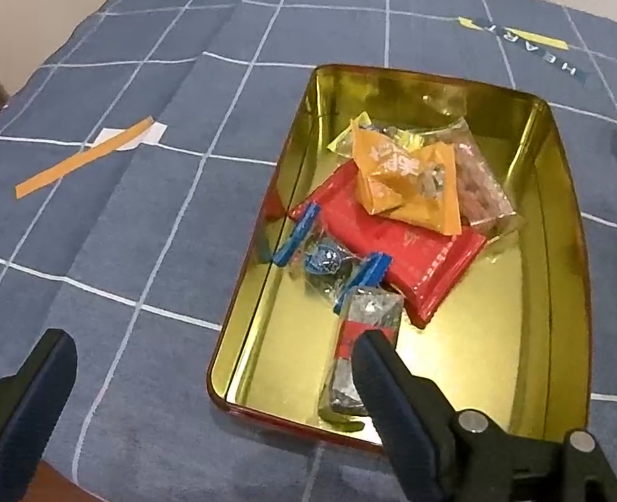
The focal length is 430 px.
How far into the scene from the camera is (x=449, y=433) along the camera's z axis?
7.6 centimetres

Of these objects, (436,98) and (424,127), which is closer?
(436,98)

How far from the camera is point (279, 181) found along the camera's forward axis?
0.759 ft

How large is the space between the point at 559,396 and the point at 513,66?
1.017 feet

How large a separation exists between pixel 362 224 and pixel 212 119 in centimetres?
16.2

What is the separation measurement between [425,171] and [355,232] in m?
0.053

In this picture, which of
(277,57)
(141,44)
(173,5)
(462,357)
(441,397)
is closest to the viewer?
(441,397)

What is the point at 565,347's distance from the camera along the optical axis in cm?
19.3

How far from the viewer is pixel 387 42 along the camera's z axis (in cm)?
37.7

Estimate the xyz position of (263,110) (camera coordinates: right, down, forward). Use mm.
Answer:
(-34, -113, 330)

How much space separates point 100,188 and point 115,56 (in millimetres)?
205

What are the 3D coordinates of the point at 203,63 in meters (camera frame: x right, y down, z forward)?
(-0.093, -0.177, 0.365)

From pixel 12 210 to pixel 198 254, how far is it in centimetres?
17.7

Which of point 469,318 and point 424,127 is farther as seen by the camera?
point 424,127

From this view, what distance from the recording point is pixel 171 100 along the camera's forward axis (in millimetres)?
334

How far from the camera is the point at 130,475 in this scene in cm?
18.8

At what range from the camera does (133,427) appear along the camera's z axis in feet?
0.663

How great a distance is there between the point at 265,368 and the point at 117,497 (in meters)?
0.107

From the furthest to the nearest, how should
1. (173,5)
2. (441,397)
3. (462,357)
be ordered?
(173,5), (462,357), (441,397)

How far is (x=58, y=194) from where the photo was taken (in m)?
0.294

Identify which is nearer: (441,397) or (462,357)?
(441,397)

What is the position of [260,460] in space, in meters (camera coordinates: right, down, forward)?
(-0.019, 0.105, 0.195)

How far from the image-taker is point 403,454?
0.266 ft
